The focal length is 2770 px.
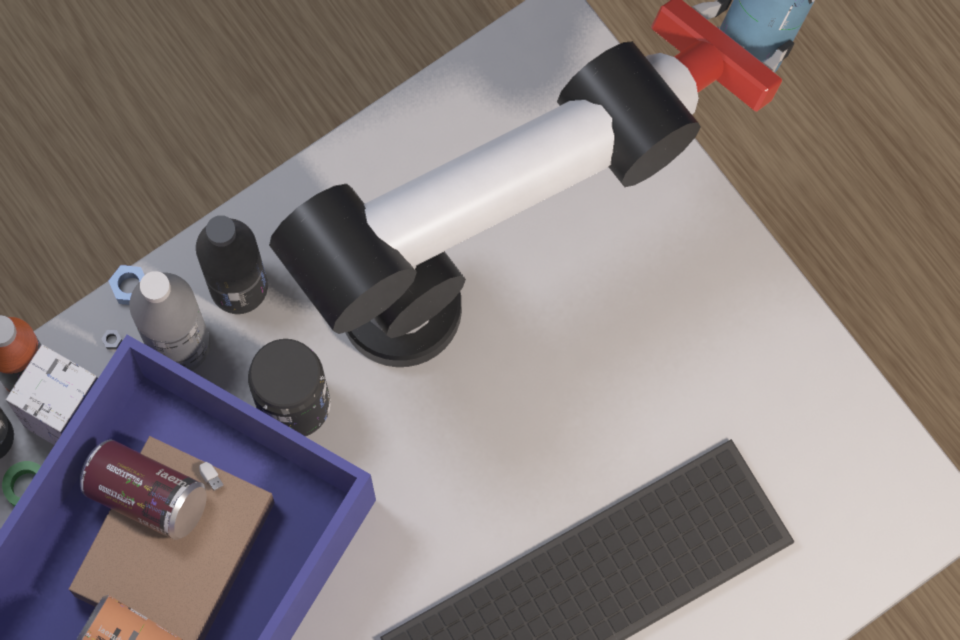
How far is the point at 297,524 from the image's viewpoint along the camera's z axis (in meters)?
2.973

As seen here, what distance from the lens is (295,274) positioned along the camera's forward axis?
2.739 m

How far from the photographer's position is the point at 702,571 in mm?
2942

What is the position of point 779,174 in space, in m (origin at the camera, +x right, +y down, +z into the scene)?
(0.422, -0.205, 3.900)

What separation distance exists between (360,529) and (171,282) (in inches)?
13.52

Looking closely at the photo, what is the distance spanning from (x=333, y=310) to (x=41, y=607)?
51.1cm

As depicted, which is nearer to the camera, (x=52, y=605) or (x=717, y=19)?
(x=52, y=605)

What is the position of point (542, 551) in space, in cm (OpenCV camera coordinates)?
(6.7, 24.7, 295.0)

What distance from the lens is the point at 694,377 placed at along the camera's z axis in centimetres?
301.8

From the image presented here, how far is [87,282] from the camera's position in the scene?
3.865 metres

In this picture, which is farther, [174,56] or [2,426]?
[174,56]

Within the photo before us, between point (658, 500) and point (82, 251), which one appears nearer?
point (658, 500)

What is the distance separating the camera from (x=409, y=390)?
3017mm

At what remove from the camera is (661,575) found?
2.939 m

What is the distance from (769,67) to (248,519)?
732 millimetres

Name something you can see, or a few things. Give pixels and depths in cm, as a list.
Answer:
- bottle [170,318]: 286.5 cm
- box [182,566]: 291.7 cm

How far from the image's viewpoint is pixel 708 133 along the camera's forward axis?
391.8cm

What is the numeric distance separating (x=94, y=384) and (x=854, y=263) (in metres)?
1.344
